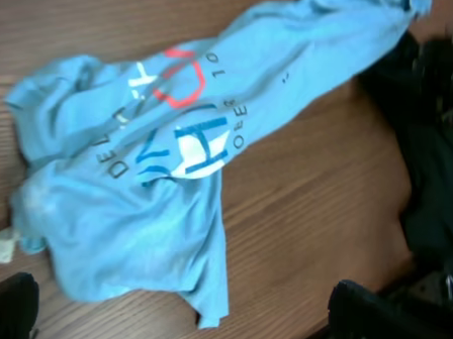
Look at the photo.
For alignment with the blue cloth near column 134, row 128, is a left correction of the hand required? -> Yes
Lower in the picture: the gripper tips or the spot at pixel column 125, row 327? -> The spot at pixel column 125, row 327
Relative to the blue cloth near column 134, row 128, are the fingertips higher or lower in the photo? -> Lower
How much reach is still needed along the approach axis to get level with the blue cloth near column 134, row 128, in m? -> Approximately 0.216 metres
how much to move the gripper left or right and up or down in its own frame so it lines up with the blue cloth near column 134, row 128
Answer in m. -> Left by 0.046 metres, down by 0.021 metres
